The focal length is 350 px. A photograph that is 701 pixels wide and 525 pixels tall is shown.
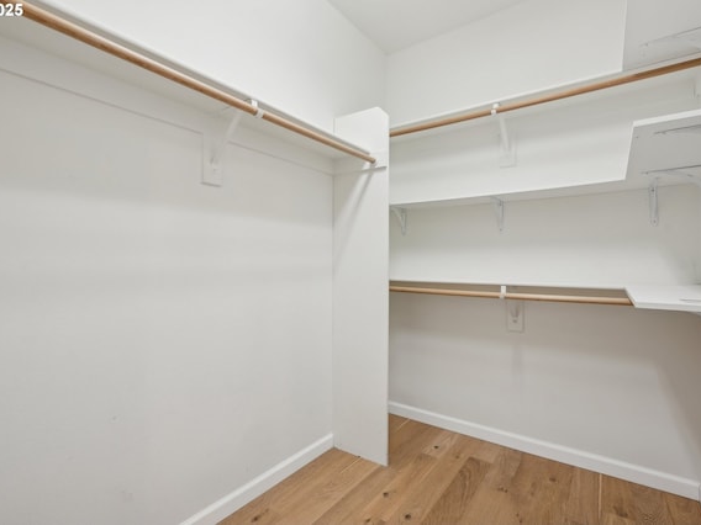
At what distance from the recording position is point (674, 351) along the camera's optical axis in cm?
162

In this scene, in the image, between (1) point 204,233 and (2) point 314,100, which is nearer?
(1) point 204,233

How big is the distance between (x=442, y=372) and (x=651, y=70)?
1.90 m

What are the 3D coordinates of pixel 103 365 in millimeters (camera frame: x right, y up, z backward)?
(-811, -339, -1168)

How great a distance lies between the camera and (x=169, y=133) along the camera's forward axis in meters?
1.35

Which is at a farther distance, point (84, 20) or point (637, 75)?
point (637, 75)

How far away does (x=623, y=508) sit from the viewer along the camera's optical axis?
1514mm

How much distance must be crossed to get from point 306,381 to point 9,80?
5.39 feet

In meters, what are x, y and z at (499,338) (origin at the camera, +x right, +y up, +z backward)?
(0.91, -0.46, -2.09)

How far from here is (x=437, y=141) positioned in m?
2.28

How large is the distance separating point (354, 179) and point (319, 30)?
2.90 feet

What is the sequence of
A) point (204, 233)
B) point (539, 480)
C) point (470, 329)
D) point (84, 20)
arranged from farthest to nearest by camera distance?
point (470, 329) > point (539, 480) > point (204, 233) > point (84, 20)

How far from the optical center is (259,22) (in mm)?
1674

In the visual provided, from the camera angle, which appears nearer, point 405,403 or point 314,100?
point 314,100

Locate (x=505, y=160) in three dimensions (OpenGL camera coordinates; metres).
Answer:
(0.91, 0.60, -2.01)

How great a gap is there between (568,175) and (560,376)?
1110mm

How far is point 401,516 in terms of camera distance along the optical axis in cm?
151

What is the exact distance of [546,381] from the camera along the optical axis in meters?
1.95

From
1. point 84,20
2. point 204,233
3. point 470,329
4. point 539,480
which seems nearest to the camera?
point 84,20

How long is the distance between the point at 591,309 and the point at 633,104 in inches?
41.3

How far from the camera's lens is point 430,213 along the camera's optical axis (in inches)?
92.1

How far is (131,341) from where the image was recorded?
1.24 m

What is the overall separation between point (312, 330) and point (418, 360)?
0.88m
